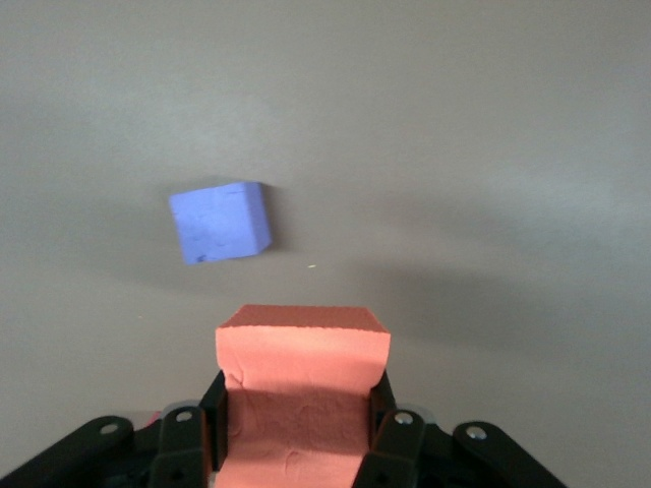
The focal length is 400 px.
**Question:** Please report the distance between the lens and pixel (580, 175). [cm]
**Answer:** 34.8 centimetres

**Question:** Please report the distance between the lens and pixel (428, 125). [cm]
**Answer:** 34.5 centimetres

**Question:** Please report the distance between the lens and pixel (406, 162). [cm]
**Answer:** 35.2 centimetres

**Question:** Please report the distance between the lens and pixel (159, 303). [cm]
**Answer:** 38.9 centimetres

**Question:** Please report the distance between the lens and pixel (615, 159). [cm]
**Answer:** 34.4 centimetres

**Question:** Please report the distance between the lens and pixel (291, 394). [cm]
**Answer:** 13.0 centimetres

